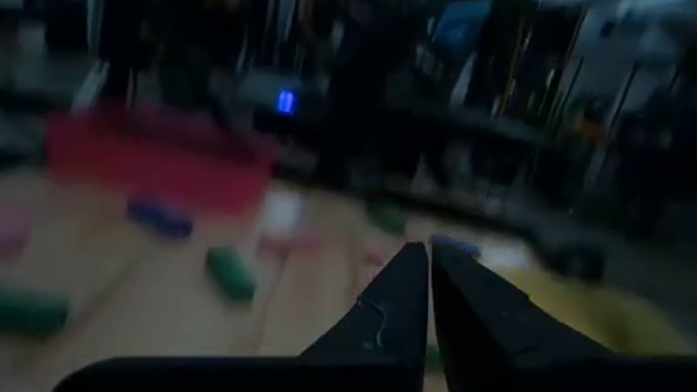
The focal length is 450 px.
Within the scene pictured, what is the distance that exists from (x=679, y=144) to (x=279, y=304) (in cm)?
517.9

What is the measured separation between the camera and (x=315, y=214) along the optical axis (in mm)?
652

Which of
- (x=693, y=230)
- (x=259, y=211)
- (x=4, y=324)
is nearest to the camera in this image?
(x=4, y=324)

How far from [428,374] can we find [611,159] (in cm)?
505.4

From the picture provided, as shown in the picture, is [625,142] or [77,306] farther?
[625,142]

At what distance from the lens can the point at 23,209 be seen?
1.523 feet

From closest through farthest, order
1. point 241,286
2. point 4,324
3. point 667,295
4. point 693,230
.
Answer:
point 4,324 → point 241,286 → point 667,295 → point 693,230

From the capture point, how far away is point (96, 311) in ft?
1.181

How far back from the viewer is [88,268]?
0.408 meters

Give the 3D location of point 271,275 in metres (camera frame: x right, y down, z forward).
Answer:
(-0.077, 0.080, 0.468)

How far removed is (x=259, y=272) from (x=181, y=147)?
13.22 inches

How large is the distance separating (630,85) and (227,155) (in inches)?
193.45

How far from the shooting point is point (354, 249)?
22.59 inches

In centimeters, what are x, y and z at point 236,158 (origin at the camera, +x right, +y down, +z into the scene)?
(-17.2, -5.9, 71.6)

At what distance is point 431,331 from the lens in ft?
1.303

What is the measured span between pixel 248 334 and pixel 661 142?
518.5 cm

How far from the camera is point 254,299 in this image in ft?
1.394

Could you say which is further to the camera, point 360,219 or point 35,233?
point 360,219

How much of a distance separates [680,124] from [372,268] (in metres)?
5.022

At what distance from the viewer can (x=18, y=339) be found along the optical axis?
317 mm

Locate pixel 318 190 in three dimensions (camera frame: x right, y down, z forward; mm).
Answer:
(-47, -9, 744)

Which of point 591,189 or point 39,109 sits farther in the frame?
point 591,189

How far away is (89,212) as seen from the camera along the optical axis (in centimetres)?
50.0
